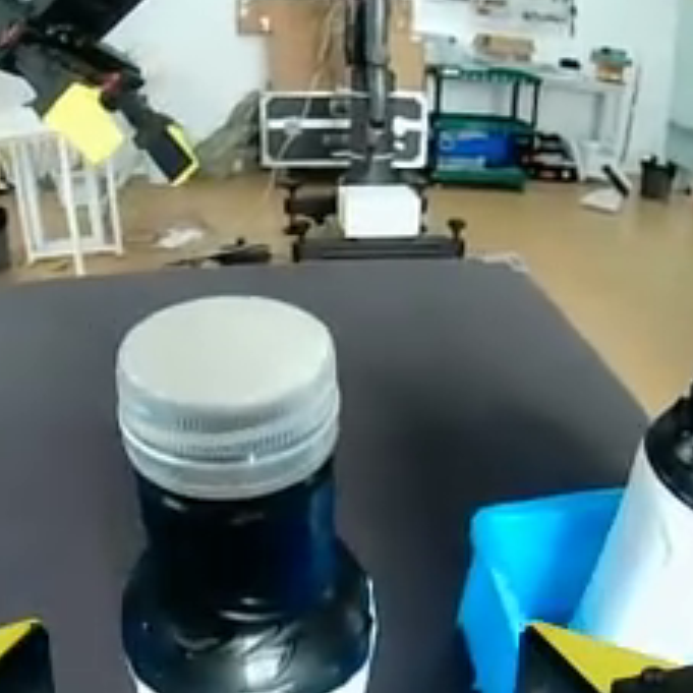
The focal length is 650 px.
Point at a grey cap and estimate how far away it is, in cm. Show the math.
Pixel: (230, 398)
Endpoints: (120, 398), (337, 398)
Span in the image = 337 - 120 = 217 px
Physical span ≈ 3.7 cm
Distance from the camera = focal length × physical span / span in the image = 650 × 3.7 / 217 = 11.1 cm
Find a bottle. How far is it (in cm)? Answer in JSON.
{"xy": [248, 609], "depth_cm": 12.5}
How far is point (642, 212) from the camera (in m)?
3.387
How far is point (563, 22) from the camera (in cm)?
360.6
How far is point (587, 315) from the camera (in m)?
2.262
